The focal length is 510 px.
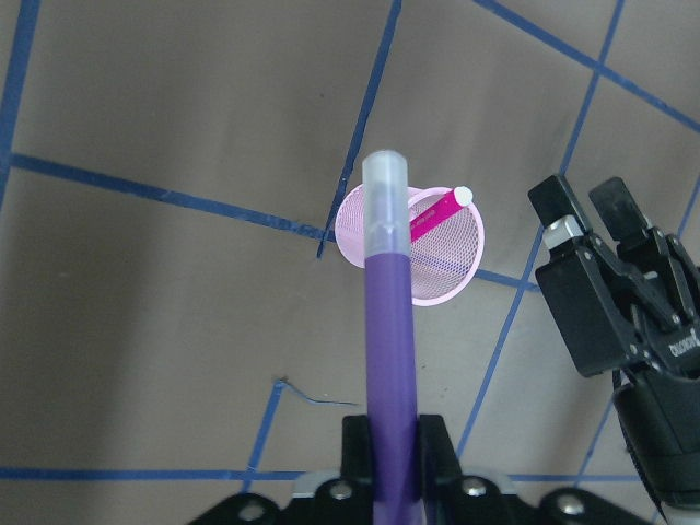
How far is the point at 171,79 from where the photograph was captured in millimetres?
366

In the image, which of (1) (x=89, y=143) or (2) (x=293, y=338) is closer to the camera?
(1) (x=89, y=143)

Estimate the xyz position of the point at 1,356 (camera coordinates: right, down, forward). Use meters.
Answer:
(-0.255, 0.066, 0.367)

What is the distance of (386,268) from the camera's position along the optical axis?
0.161 metres

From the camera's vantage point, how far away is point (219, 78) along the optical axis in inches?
14.94

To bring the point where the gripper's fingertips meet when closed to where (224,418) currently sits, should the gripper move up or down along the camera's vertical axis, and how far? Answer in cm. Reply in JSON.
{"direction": "down", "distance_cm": 8.0}

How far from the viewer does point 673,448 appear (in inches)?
10.70

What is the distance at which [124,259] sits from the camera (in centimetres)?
38.4

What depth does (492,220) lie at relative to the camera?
52.3 cm

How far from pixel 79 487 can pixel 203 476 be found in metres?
0.101

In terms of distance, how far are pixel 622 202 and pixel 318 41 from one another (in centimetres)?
25.5

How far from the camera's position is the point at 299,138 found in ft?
1.364

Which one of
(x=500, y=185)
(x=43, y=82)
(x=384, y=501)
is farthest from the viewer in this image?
(x=500, y=185)

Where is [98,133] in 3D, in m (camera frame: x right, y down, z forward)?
(-0.178, -0.092, 0.356)

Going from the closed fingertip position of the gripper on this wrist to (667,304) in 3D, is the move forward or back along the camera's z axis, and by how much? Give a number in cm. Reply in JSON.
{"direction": "forward", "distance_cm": 12.0}

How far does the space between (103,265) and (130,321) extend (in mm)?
49

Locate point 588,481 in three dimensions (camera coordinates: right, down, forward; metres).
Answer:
(0.338, 0.311, 0.725)

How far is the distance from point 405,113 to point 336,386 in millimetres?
265

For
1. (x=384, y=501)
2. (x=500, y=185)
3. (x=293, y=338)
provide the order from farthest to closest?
(x=500, y=185), (x=293, y=338), (x=384, y=501)

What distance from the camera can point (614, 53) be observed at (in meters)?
0.533

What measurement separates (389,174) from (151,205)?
0.267 metres

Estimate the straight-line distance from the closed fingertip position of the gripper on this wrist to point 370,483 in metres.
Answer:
0.045

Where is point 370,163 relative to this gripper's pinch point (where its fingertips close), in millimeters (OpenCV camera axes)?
(-6, -93, 16)

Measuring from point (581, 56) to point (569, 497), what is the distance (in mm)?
521

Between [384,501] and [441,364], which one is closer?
[384,501]

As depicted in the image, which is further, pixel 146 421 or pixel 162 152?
pixel 146 421

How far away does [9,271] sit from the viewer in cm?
35.5
